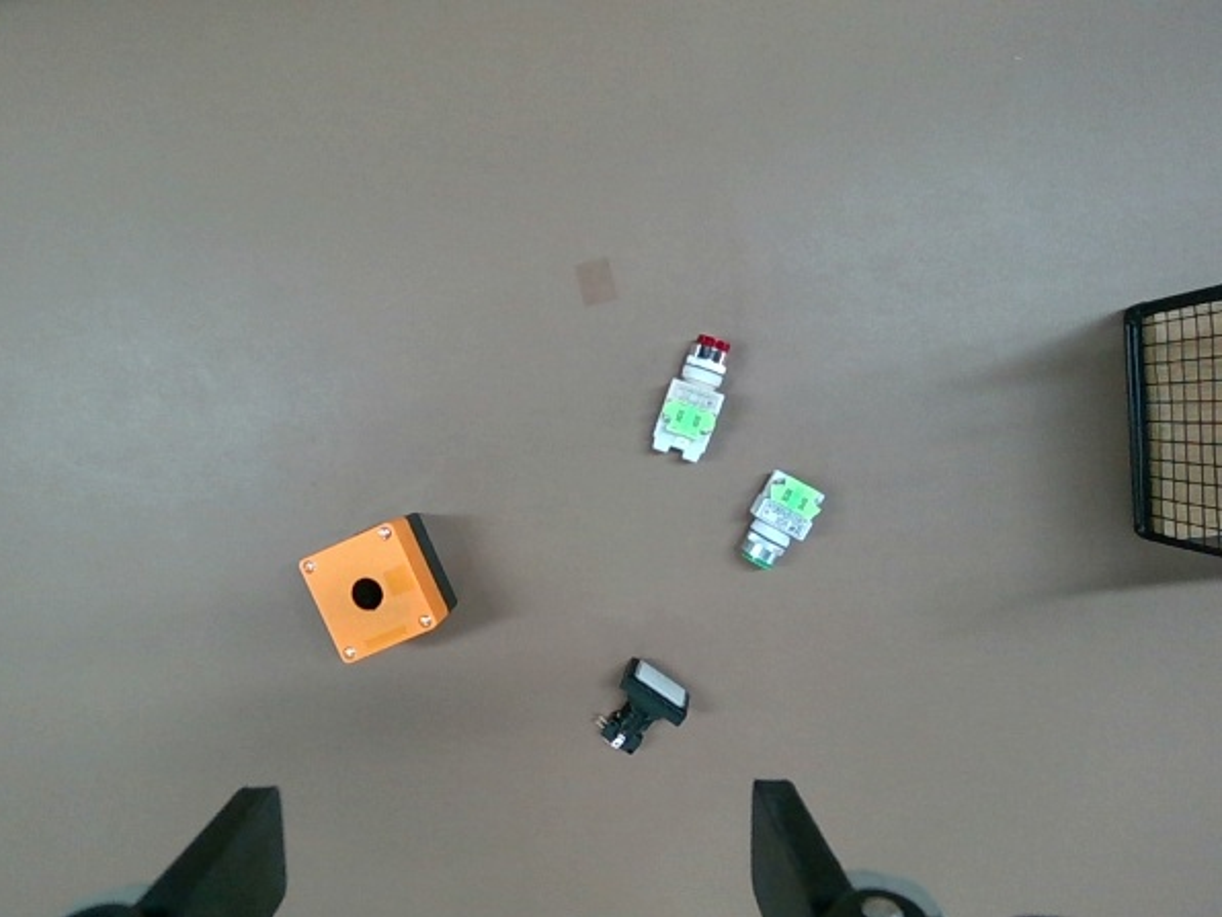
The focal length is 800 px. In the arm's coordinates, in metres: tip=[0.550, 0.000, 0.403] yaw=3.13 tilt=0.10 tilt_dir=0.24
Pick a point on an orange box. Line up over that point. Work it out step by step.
Orange box: at (382, 589)
Going straight down, the gripper lands at: (613, 522)
Gap right in the picture ≈ -0.152 m
Gap up in the picture ≈ -0.036 m
Picture right, in the arm's axes = (cos(yaw), sin(yaw)) = (cos(3.13), sin(3.13)) = (-1.000, 0.012)
Picture up, in the arm's axes = (-sin(yaw), cos(yaw)) = (-0.012, -1.000)
Move = gap right × picture right + gap up × picture up = -0.152 × (-1.000, 0.012) + (-0.036) × (-0.012, -1.000) = (0.152, 0.034) m
Target = tip + move = (0.550, 0.000) + (0.152, 0.034) = (0.702, 0.034) m
Length of the move = √(0.152² + 0.034²) = 0.156 m
Lined up to begin with (within 0.02 m)? 0.156 ≥ 0.02, so no
